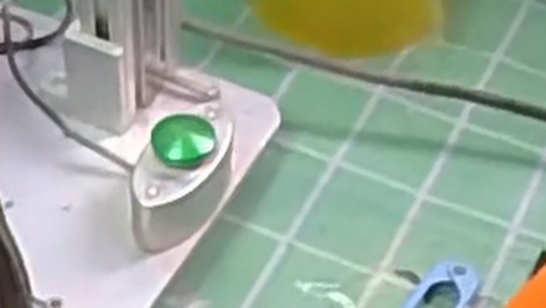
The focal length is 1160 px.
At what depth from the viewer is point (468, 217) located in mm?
469

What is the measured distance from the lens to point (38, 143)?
459 millimetres

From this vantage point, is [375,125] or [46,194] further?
[375,125]

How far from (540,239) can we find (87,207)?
17.7cm

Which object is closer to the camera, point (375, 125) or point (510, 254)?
point (510, 254)

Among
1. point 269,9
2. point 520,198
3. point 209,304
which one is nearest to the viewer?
point 209,304

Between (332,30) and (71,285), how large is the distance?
0.607 ft

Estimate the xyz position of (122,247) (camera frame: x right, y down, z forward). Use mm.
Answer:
(-55, 34, 424)

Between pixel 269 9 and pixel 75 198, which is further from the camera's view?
pixel 269 9

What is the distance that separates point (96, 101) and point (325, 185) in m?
0.099

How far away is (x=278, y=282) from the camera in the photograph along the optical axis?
44.1 centimetres

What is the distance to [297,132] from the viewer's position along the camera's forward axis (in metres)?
0.496

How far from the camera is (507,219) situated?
469 millimetres

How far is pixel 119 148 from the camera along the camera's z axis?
45.4cm

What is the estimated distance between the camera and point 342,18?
52.6 centimetres

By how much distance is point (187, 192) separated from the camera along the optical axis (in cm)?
41.2

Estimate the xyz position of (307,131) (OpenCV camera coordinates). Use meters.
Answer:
(0.015, -0.010, 0.499)

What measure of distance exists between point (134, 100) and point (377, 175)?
0.105 meters

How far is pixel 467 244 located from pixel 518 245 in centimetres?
2.0

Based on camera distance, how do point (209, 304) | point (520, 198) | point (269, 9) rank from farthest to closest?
point (269, 9), point (520, 198), point (209, 304)

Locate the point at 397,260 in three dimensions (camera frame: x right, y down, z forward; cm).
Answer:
(4.8, 4.1, 45.0)

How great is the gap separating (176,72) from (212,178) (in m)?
0.073

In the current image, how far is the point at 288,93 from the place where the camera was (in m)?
0.506
